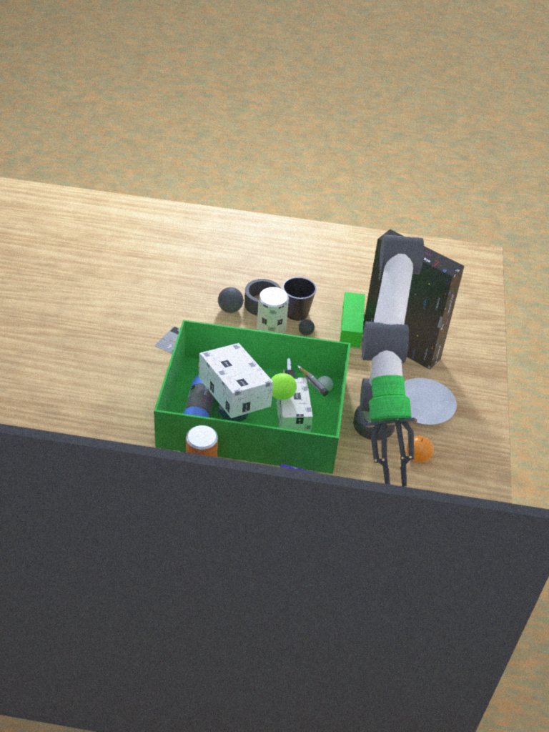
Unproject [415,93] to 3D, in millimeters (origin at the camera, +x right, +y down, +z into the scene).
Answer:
(741, -1431, 4971)

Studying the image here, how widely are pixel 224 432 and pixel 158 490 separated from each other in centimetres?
37.1

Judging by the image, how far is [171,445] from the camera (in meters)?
2.103

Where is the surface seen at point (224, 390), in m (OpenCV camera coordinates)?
(-0.108, 0.053, 2.054)

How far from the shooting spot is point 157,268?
256.5cm

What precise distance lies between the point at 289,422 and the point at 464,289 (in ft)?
2.461

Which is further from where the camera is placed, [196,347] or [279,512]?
[196,347]

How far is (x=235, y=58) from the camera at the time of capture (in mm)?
5129

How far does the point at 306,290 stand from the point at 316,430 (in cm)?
44.1

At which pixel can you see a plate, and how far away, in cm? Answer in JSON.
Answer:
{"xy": [429, 401], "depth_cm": 226.3}

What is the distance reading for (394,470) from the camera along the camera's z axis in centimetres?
211.1

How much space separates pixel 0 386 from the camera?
7.284 ft

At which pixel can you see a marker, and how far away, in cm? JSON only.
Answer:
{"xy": [314, 382], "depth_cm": 216.1}

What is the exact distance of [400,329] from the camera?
179.7cm

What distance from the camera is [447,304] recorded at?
2206mm

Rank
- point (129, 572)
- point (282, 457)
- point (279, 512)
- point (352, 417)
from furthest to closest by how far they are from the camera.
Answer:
point (352, 417) → point (282, 457) → point (129, 572) → point (279, 512)

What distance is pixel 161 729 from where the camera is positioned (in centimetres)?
238.3

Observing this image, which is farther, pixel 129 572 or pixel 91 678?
pixel 91 678

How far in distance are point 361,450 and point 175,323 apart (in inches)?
23.70
